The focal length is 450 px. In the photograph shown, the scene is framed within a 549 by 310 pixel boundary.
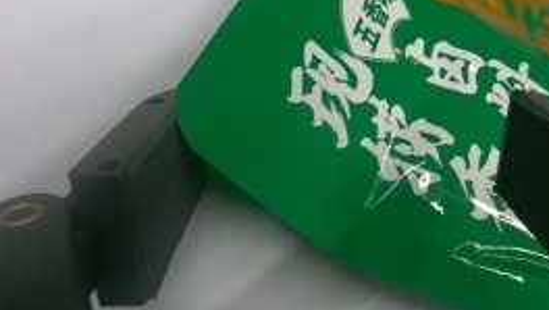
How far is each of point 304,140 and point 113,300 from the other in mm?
50

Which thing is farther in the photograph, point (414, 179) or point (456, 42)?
point (456, 42)

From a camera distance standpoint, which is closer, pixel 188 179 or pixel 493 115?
pixel 188 179

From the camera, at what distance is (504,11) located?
0.160 m

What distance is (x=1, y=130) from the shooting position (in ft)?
0.329

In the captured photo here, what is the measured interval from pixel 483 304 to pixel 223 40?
0.085 meters

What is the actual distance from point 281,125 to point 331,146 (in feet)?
0.047

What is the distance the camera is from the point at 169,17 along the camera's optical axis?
12.5 cm

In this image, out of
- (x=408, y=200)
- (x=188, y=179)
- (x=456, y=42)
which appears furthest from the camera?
(x=456, y=42)

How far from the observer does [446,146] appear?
4.65 inches

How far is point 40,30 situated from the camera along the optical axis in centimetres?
11.2

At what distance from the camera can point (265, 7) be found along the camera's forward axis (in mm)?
109

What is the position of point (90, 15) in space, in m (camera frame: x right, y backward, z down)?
(-0.046, -0.118, -0.035)

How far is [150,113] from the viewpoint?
85 mm

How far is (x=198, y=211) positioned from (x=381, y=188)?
4.4 cm

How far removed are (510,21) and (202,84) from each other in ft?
0.419

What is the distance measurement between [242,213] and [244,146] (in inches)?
0.82

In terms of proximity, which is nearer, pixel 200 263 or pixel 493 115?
pixel 200 263

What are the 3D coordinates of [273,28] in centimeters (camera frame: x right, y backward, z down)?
(0.0, -10.9, -3.1)

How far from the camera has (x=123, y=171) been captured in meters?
0.067

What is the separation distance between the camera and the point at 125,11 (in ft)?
0.398

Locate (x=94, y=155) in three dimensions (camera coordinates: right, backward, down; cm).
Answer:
(-2.7, -7.3, 0.0)

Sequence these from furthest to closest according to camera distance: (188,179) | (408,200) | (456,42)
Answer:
(456,42) > (408,200) > (188,179)
